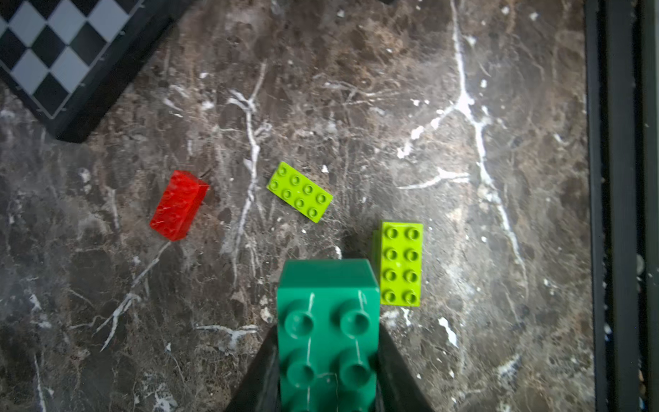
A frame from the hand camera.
### How far away does point (370, 250) sit from the point where this was shot? In metres, please.
0.257 metres

### What's the distance from my viewpoint to point (588, 202)? In metres, please.
0.243 metres

### Tell me the distance between the camera and point (312, 202). In metres, please.
0.247 metres

### How far is point (201, 223) from where the picture was taken? In metres, please.
0.265 metres

### please estimate depth for point (189, 373)
In metres, please.
0.276 metres

### What's the length of the vector from point (189, 373) to point (312, 202)? In metres, please.
0.235 metres

### Length of the straight line joining point (370, 250) and point (263, 260)? In metres, please.
0.117 metres

### Camera-to-point (353, 174) range? In metres, please.
0.253 metres

